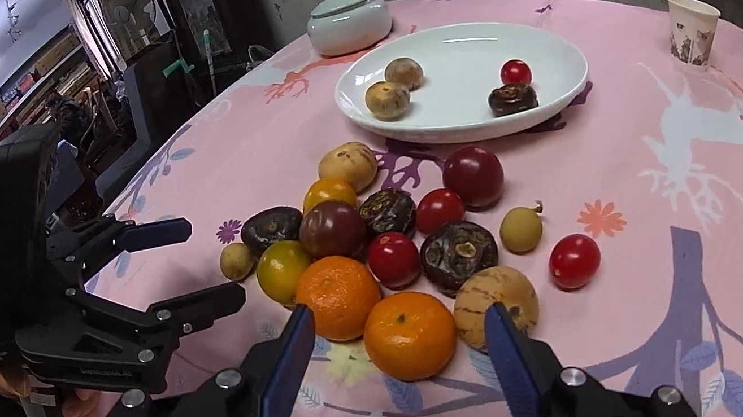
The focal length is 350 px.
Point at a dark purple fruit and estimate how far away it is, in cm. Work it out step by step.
Position in the image: (461, 249)
Edge pixels: (427, 276), (487, 231)
Apparent size = √((487 − 427)² + (276 − 231)²) = 75 px
Actual size ≈ 4.3 cm
Distance = focal length × actual size ÷ apparent size = 350 × 4.3 ÷ 75 = 20.1 cm
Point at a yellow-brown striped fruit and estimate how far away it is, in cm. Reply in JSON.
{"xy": [505, 285], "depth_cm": 15.0}
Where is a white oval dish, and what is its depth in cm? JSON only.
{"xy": [461, 58], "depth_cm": 37.7}
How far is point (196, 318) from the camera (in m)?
0.138
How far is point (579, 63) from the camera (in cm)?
27.8
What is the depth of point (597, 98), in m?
0.280
